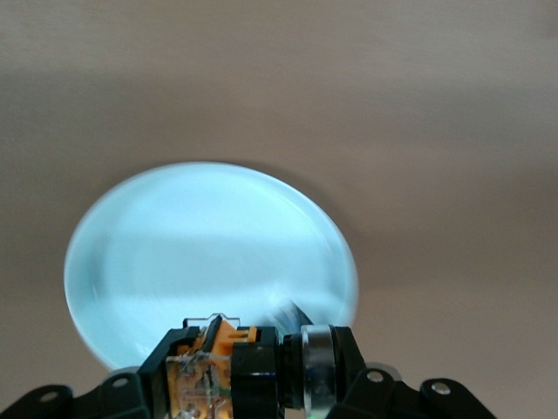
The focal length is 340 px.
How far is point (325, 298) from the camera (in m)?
0.24
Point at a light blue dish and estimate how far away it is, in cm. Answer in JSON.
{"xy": [188, 239], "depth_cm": 21.8}
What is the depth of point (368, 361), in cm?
27.4
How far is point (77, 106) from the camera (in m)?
0.18
